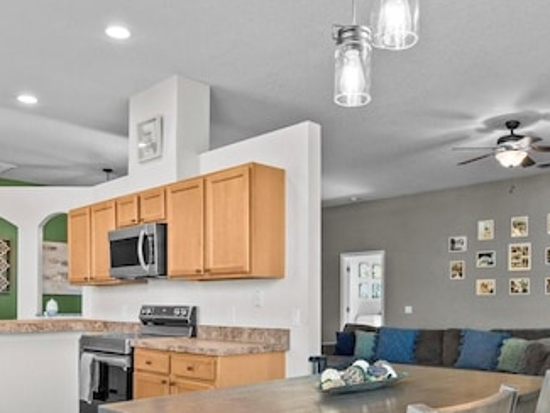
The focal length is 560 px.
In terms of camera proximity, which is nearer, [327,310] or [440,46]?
[440,46]

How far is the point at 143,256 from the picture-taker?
4.84 metres

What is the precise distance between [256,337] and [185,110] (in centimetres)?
191

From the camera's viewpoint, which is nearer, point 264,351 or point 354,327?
point 264,351

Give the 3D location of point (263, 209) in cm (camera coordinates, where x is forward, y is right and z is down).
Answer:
(413, -9, 3)

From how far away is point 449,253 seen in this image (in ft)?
28.5

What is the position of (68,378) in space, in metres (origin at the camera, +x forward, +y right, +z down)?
(2.78, -1.06, 0.88)

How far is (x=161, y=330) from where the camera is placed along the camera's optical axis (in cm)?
497

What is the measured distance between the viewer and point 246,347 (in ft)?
12.6

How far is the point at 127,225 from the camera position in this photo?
5.16 meters

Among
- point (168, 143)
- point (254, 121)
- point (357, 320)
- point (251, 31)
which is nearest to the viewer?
point (251, 31)

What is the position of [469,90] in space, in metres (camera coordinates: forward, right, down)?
(4.86, 1.61, -0.94)

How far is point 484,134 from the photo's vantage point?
611 cm

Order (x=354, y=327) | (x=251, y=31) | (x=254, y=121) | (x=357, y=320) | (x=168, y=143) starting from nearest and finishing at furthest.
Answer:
(x=251, y=31) < (x=168, y=143) < (x=254, y=121) < (x=354, y=327) < (x=357, y=320)

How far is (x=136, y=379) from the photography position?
4201 millimetres

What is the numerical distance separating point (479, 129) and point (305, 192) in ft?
8.73

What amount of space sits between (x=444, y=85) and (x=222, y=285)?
7.97 feet

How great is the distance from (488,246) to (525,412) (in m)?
6.84

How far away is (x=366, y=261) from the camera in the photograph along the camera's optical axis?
32.6ft

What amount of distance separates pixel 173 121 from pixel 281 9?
1.48 m

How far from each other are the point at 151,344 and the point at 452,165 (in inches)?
189

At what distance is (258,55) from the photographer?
4198 millimetres

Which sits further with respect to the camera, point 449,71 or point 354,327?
point 354,327
